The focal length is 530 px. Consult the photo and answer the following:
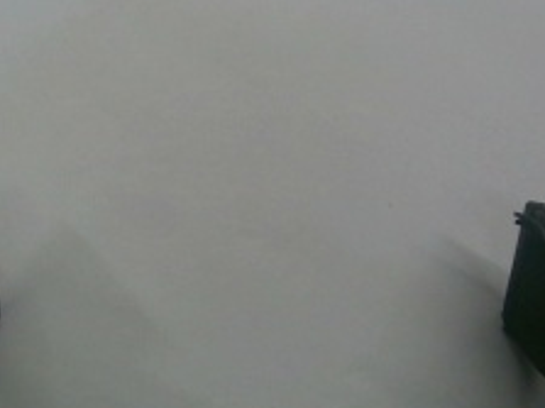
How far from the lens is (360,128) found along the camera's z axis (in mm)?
118

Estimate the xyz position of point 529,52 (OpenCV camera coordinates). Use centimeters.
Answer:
(6.0, -3.6, 13.2)

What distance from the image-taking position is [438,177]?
11.5 cm

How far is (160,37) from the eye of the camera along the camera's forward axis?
0.122m

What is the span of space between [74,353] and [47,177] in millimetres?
36

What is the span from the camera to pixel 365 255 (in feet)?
0.346

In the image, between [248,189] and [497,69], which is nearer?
[248,189]

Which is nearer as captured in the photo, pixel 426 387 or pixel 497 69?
pixel 426 387

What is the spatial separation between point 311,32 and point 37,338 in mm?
90

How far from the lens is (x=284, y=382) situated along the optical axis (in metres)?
0.093

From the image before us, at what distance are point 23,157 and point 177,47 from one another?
0.043m

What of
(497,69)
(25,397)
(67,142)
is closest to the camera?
(25,397)

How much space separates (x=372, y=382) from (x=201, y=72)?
73mm

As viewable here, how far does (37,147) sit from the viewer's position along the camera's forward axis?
10.6cm

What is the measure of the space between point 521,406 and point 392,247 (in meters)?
0.034

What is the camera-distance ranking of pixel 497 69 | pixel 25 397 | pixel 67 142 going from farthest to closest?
pixel 497 69 > pixel 67 142 > pixel 25 397

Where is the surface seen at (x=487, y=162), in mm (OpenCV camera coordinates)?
(44, -9, 118)

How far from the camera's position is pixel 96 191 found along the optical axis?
10.3 cm

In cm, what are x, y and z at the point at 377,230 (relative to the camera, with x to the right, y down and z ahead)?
(2.0, 0.5, 10.8)

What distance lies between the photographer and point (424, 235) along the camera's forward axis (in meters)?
0.109

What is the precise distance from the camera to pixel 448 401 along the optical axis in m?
0.096

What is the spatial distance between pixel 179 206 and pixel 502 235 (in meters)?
0.063
